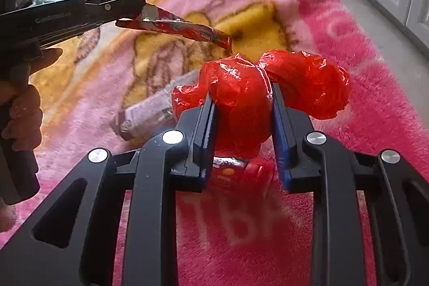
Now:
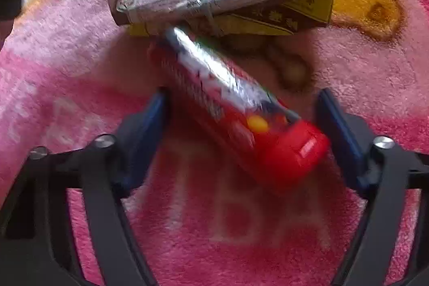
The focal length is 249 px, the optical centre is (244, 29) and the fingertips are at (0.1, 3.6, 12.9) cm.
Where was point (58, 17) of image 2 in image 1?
[71, 144]
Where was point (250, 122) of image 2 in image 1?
[224, 172]
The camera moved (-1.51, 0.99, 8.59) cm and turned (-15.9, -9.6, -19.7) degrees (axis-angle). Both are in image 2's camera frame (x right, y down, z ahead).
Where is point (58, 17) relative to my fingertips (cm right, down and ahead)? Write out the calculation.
Match in image 1: (71, 144)
Lens distortion: too large to triangulate
Depth by eye ≈ 17.7 cm
Right of the camera ≈ -16.7 cm
Down from the camera ≈ -1.1 cm
Offset = (right, down, depth) − fingertips = (-16.7, -1.1, 17.7) − (0.1, 3.6, 12.9) = (-16.8, -4.7, 4.8) cm
Would closing now pinch that exact spot? no
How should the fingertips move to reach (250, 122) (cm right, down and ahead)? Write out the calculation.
Match in image 1: (224, 172)
Lens distortion: too large to triangulate
Depth by eye ≈ 8.7 cm
Right of the camera ≈ 0.2 cm
Down from the camera ≈ 3.4 cm
Offset = (right, down, depth) − fingertips = (0.2, 3.4, 8.7) − (0.1, 3.6, 12.9) = (0.1, -0.2, -4.2) cm
Would closing now pinch that exact spot? maybe
